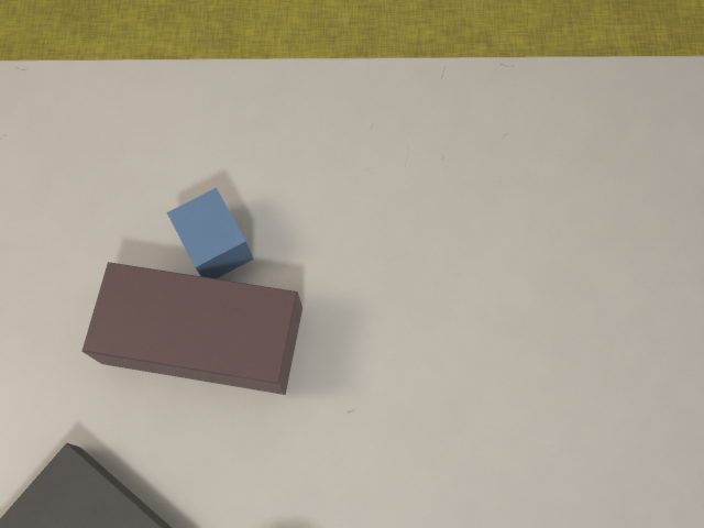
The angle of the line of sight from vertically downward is 20 deg.
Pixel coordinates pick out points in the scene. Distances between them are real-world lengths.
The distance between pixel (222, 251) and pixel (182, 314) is 4.9 centimeters.
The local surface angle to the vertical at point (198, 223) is 90 deg.
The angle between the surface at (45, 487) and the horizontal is 0 deg.
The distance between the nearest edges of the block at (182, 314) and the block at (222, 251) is 0.6 centimeters.
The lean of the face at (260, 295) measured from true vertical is 90 deg.
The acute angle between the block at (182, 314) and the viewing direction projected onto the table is 76 deg.
